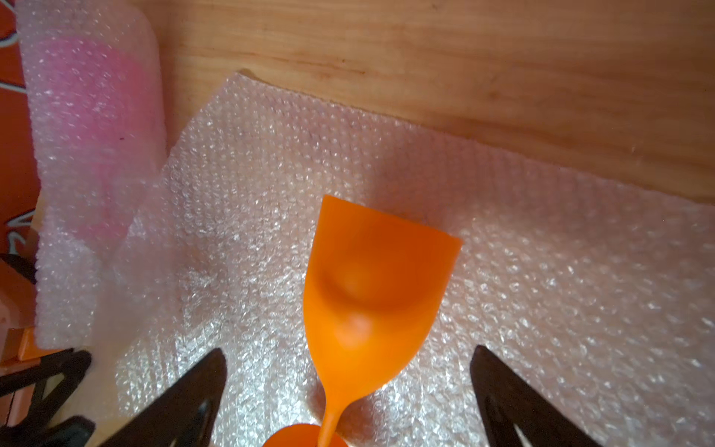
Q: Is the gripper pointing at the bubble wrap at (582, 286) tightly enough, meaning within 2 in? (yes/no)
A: No
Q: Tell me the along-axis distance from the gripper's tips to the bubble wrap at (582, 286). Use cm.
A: 5.7
